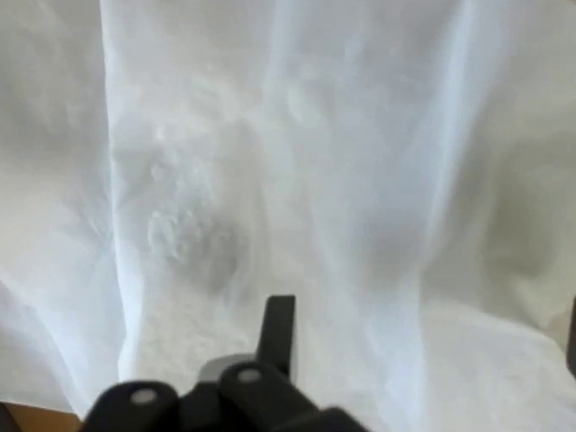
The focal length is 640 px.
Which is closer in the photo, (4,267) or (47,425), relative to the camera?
(4,267)

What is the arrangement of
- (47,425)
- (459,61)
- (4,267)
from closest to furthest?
(459,61) < (4,267) < (47,425)

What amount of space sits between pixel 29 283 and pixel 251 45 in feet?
0.28

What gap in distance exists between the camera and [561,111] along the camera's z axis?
15.6 centimetres

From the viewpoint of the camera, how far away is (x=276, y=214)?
168mm

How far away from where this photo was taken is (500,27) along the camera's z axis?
0.14 m

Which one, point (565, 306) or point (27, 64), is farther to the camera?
point (565, 306)

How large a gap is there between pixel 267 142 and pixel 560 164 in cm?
7.7

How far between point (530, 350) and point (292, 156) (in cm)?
8.7

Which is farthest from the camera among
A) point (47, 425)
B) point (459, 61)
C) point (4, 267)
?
point (47, 425)

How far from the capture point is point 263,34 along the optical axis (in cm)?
14.9

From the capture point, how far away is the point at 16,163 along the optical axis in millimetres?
159

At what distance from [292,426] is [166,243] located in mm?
80

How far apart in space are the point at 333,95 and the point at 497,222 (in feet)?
0.19

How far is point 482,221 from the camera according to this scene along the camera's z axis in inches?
6.59

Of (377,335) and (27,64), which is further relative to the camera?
(377,335)

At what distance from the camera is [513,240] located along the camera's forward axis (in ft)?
0.56

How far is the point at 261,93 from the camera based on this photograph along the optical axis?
155 mm

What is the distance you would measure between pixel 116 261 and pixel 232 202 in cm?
3.4

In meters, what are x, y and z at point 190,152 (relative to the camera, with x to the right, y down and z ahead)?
(-0.024, -0.016, 0.160)

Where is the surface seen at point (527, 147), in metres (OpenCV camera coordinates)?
(0.061, -0.017, 0.161)

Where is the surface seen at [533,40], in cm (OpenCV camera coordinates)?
(5.6, -4.0, 14.5)

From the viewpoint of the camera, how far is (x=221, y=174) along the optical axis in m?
0.16
